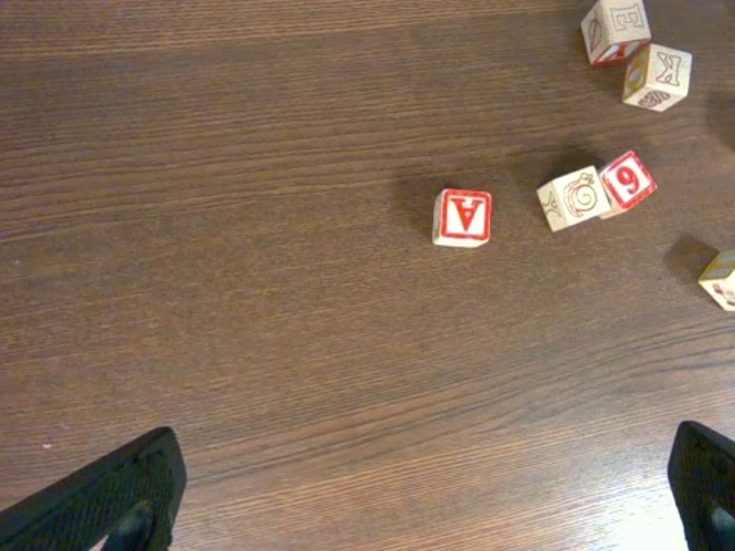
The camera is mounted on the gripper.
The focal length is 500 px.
Counting objects from the left edge of the photo, would the red-edged block at column 464, row 207 be counted before the snail-like drawing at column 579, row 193?
A) yes
B) no
Answer: A
After rotating the frame by 180°, which direction from the red-edged block at column 464, row 207, left or right, would you look to find the snail-like drawing?
A) left
B) right
Answer: A
